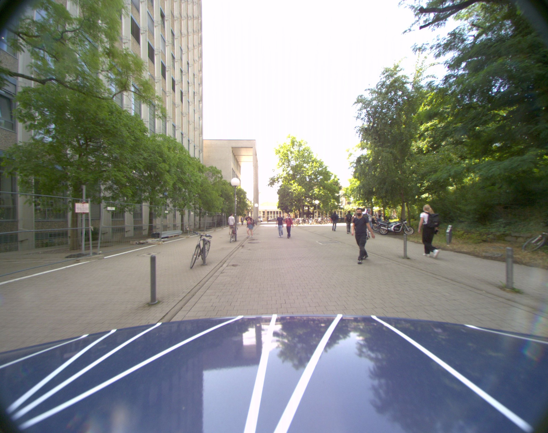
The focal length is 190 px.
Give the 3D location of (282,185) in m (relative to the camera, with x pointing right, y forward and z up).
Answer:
(1.64, 44.60, 7.57)

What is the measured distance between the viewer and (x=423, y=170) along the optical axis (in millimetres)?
11665

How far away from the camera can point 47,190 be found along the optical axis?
731 centimetres

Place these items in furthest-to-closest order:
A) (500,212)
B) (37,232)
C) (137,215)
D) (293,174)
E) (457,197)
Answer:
1. (293,174)
2. (137,215)
3. (37,232)
4. (457,197)
5. (500,212)

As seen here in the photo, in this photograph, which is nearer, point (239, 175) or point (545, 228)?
point (545, 228)

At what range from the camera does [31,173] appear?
6493 mm

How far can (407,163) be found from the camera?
12.3 metres

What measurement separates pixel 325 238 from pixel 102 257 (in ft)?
38.7

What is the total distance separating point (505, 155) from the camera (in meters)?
8.32

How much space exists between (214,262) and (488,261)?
905 cm

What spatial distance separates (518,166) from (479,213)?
141 inches

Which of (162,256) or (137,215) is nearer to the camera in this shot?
(162,256)

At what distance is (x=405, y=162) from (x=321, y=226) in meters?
12.8

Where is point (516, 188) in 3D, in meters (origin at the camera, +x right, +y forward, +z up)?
(9.43, 7.51, 1.17)

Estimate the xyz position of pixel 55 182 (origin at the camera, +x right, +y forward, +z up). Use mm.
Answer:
(-8528, 7480, 1416)

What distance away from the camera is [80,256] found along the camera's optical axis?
24.6ft

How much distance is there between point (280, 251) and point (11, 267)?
29.8 feet

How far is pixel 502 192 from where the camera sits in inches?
341

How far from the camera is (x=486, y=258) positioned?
645 centimetres

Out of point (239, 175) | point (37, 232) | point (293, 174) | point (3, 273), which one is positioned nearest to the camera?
point (3, 273)

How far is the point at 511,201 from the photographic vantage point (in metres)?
7.97

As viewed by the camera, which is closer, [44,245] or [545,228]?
[545,228]

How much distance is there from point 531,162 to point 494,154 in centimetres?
358
